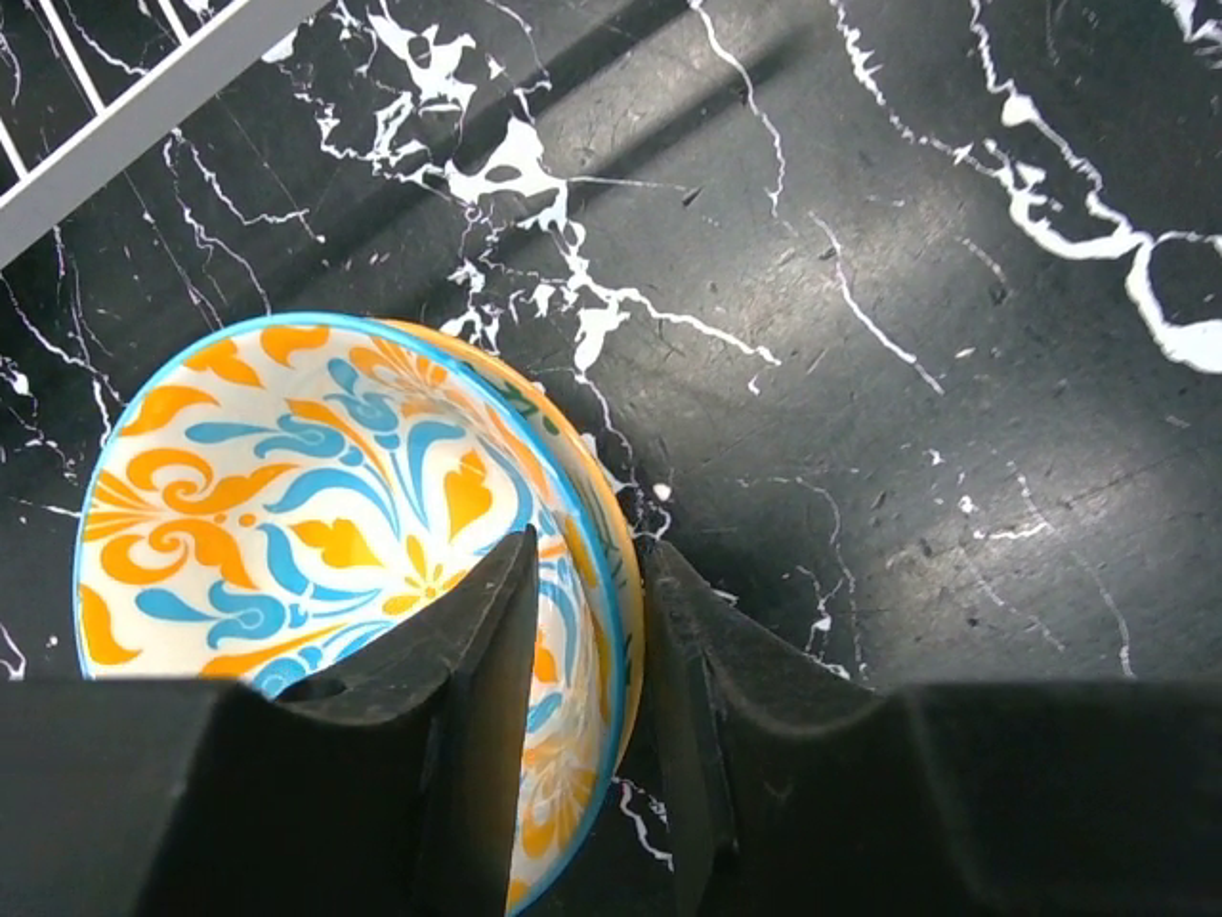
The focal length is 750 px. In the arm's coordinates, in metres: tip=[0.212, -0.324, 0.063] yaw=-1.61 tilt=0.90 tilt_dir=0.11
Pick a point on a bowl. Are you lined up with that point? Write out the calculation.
Bowl: pixel (312, 472)
Spot straight below the gripper: (588, 558)
Gap right in the image ~ -0.075 m
Gap up in the image ~ 0.016 m
Image right, in the arm's axes = (cos(yaw), sin(yaw)) = (cos(-1.61), sin(-1.61)) = (-0.039, -0.999)
Image up, in the arm's axes = (-sin(yaw), cos(yaw)) = (0.999, -0.039)
Move = gap right * image right + gap up * image up = -0.075 * (-0.039, -0.999) + 0.016 * (0.999, -0.039) = (0.019, 0.074) m
Goal = tip + move = (0.212, -0.324) + (0.019, 0.074) = (0.231, -0.250) m
Length of the move = sqrt(0.019**2 + 0.074**2) = 0.076 m
Lined up (within 0.02 m)? 0.076 >= 0.02, so no
